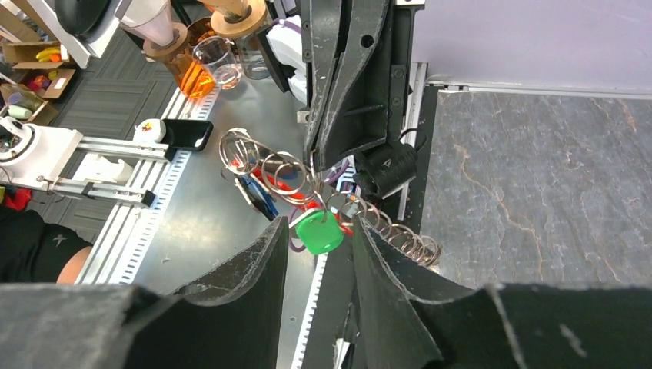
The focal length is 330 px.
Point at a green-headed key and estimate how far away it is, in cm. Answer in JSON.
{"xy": [319, 233], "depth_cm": 17.6}
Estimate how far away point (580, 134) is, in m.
0.57
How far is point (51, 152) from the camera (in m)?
0.73
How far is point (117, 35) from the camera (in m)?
2.43
